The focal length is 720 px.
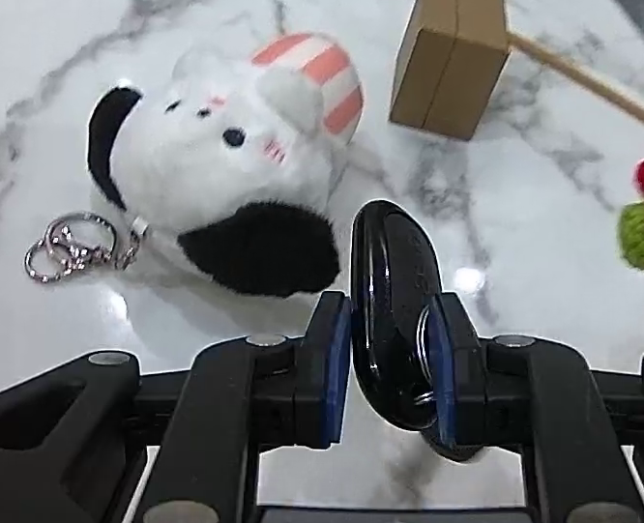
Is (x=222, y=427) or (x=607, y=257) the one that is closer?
(x=222, y=427)

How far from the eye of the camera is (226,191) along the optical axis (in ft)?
0.746

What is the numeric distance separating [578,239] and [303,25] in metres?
0.191

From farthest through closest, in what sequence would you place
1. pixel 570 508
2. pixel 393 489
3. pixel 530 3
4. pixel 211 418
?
pixel 530 3 → pixel 393 489 → pixel 211 418 → pixel 570 508

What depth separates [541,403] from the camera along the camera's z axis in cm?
8.6

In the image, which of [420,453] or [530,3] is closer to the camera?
[420,453]

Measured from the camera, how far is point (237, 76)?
9.71 inches

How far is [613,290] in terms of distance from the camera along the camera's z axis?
31.1cm

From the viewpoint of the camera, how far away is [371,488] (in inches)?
9.33

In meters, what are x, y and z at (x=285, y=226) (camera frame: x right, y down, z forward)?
(-0.011, -0.011, 0.228)

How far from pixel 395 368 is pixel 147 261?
16.2cm

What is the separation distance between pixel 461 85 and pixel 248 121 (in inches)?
5.29

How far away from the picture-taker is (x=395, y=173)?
330 millimetres

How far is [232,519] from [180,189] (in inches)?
6.87

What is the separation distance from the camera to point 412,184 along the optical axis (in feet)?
1.079

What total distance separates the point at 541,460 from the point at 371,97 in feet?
1.006

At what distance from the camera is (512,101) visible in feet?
1.257

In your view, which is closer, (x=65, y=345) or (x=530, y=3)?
(x=65, y=345)

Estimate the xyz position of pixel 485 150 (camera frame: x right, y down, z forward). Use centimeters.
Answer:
(8.2, -5.5, 35.4)

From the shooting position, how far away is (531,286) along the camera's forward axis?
0.995 ft

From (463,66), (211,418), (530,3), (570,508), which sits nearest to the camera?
(570,508)

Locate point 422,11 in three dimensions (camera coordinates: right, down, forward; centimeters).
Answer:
(4.6, -11.5, 31.7)

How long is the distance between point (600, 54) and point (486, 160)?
0.159 m
